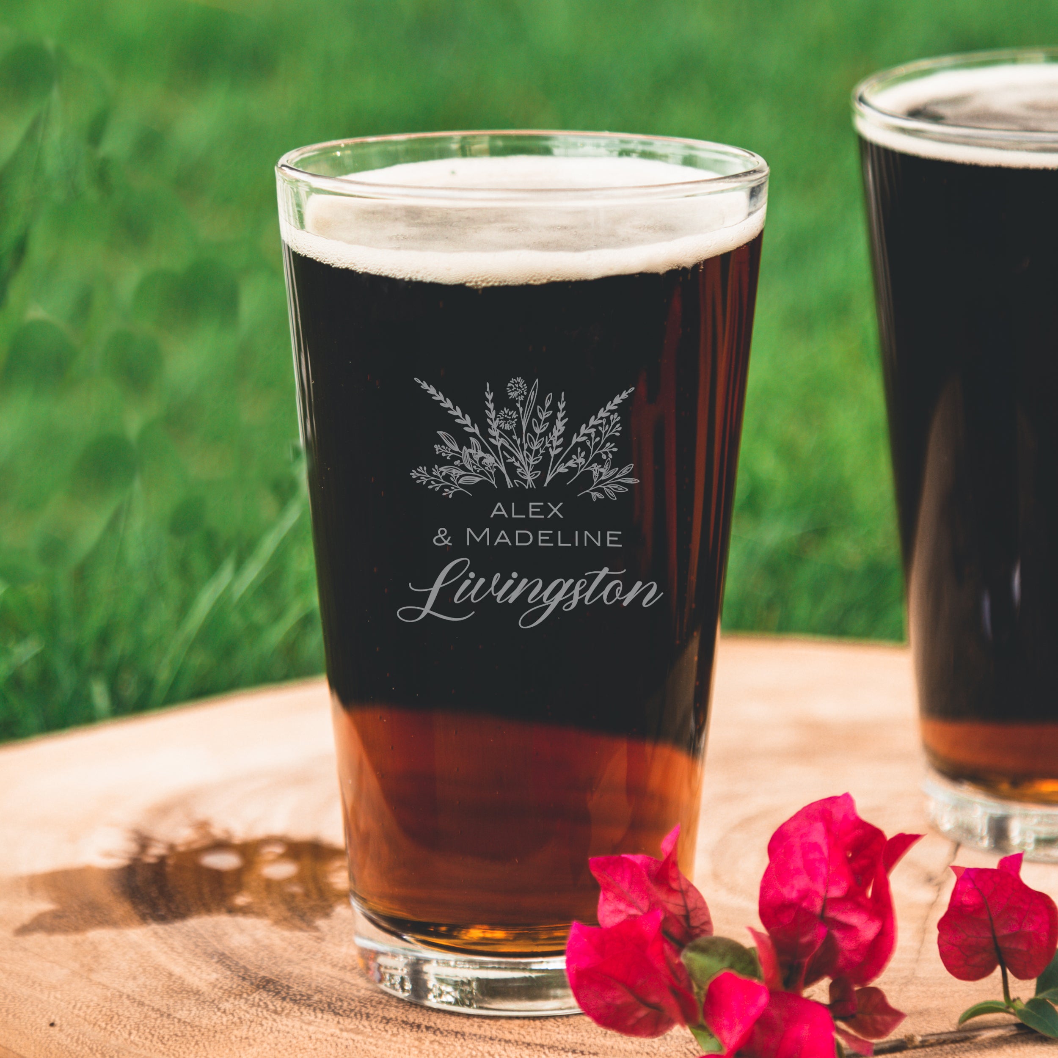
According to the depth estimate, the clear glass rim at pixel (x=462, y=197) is 39 cm from the camera.
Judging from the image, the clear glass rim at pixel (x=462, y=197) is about 9 cm long.
